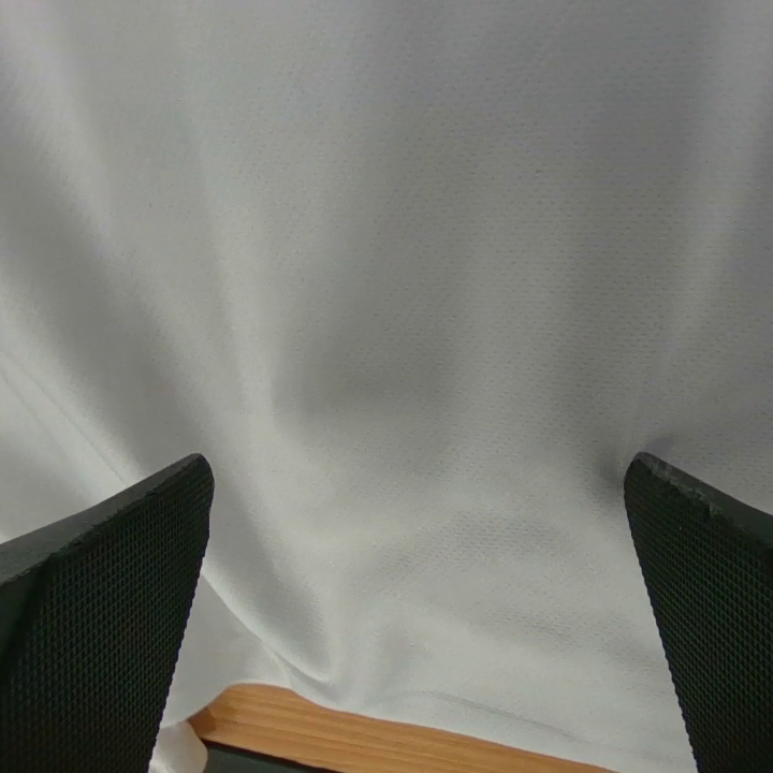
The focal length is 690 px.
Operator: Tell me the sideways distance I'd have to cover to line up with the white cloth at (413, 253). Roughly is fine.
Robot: About 2mm left.
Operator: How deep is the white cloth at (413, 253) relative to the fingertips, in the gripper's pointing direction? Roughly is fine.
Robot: It's 26mm.
